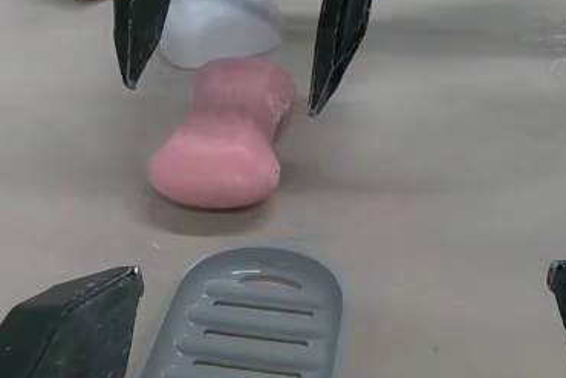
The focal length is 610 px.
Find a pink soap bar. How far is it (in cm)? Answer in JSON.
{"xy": [217, 161], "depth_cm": 21.2}
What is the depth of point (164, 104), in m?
0.273
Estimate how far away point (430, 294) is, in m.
0.195
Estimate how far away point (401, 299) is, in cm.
19.3
